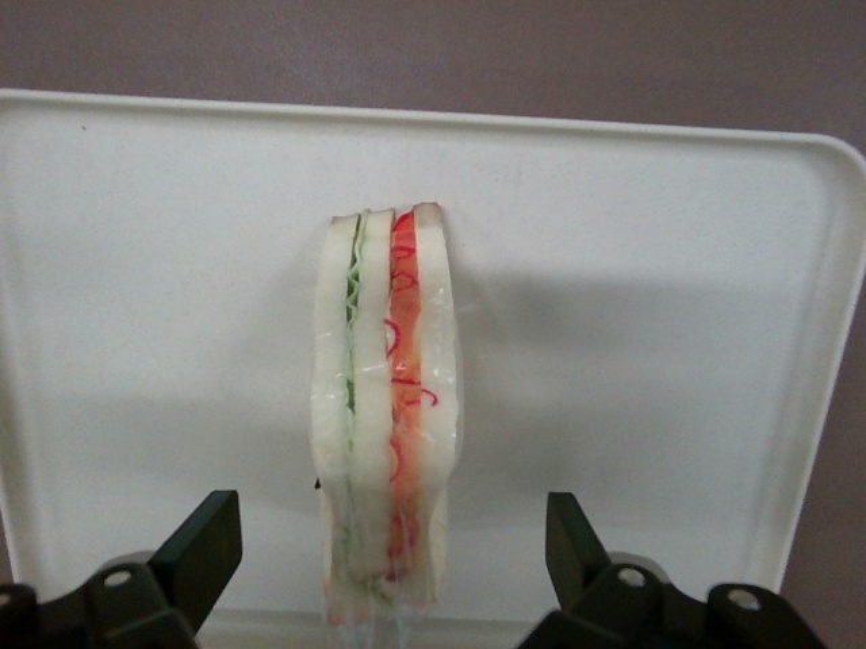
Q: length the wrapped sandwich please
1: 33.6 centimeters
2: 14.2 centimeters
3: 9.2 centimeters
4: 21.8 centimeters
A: 2
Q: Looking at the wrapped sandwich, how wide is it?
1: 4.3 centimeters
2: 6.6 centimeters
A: 1
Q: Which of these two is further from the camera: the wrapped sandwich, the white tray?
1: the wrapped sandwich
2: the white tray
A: 2
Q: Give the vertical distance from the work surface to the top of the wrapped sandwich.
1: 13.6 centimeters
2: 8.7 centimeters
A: 2
